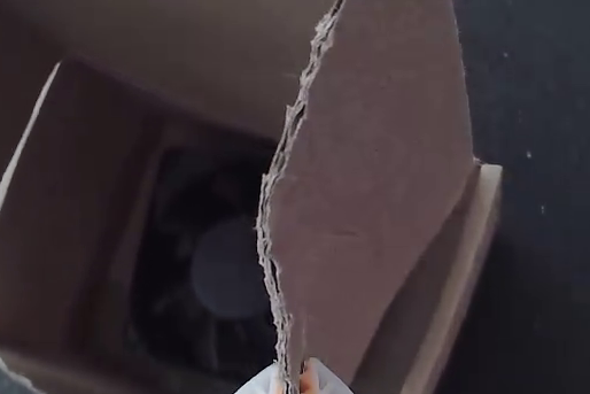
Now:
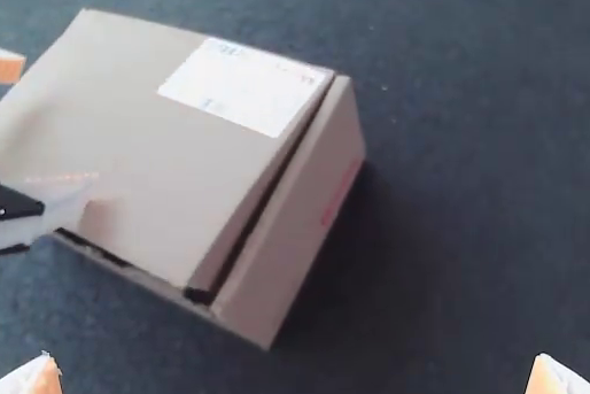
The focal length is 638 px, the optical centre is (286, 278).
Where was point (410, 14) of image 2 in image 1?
[556, 35]
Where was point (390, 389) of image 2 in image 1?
out of view
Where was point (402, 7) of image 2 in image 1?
[544, 23]
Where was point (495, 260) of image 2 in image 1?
out of view
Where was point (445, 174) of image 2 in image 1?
out of view
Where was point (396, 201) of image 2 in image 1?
[544, 332]
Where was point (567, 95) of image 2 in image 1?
out of view
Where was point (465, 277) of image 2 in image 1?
out of view
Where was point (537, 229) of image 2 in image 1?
out of view
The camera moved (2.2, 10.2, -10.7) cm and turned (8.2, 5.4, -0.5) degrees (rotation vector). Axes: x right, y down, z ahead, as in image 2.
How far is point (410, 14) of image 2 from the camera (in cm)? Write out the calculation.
Match in image 1: (556, 35)
Lens distortion: too large to triangulate
Depth by eye ≈ 39.0 cm
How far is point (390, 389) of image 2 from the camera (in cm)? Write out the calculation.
Match in image 1: out of view, so can't triangulate
Depth by eye ≈ 32.5 cm
